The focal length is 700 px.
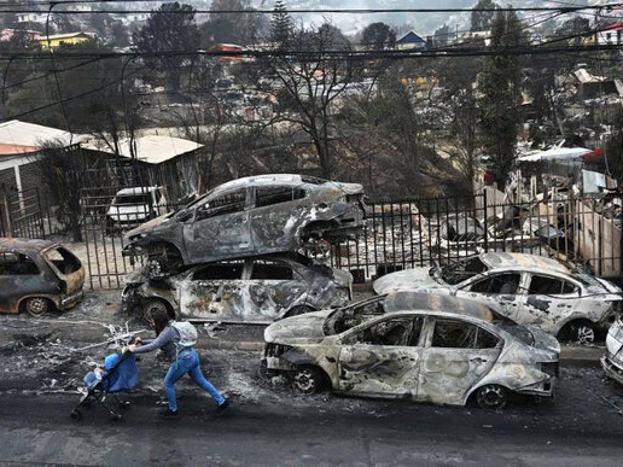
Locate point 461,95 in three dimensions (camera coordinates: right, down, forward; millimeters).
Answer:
(8483, -7772, 39840)

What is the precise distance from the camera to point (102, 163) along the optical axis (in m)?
26.4

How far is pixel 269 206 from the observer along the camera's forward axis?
11.9 m

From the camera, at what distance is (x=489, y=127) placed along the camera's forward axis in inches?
1347

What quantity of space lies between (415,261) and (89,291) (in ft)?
21.8

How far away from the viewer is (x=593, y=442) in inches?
307

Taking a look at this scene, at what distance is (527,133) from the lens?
4709 centimetres

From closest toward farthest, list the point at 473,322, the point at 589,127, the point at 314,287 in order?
1. the point at 473,322
2. the point at 314,287
3. the point at 589,127

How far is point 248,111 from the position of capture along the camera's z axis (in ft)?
119

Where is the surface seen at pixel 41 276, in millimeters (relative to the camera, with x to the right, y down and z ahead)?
(-4766, 768, 12310)

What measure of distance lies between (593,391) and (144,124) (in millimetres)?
36299

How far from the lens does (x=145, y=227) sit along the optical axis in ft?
39.9

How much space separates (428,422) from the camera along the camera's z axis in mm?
8210

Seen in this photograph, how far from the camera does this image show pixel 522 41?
43.6 m

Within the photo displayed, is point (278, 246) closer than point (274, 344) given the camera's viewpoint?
No

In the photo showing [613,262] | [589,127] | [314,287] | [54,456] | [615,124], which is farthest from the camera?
[589,127]

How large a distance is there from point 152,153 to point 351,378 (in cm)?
2070

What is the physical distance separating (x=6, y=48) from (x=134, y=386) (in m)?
52.2

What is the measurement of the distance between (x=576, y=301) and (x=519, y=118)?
86.6 ft

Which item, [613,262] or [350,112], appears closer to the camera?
[613,262]

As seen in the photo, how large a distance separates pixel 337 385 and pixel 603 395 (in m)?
3.52

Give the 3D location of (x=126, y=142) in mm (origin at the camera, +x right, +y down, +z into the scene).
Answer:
(-7644, -3736, 28817)
